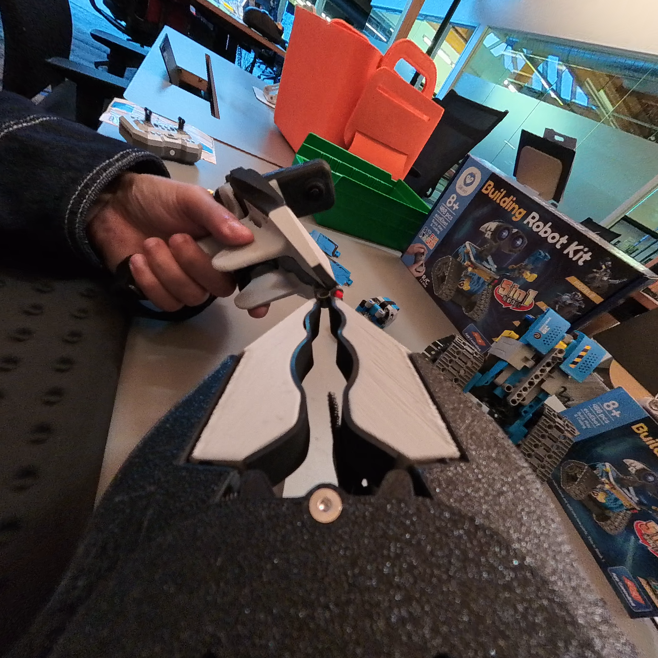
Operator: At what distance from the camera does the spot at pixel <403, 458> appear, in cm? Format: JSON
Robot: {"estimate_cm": 6.3}
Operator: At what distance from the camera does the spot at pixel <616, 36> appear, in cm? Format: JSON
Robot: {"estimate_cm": 299.9}
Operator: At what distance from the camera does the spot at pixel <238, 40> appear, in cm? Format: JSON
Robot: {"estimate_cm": 213.9}
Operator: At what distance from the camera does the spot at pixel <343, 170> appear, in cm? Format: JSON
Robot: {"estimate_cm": 66.7}
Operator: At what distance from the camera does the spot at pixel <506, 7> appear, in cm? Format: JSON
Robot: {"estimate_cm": 401.1}
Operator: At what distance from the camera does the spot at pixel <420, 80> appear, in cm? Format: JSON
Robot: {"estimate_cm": 493.0}
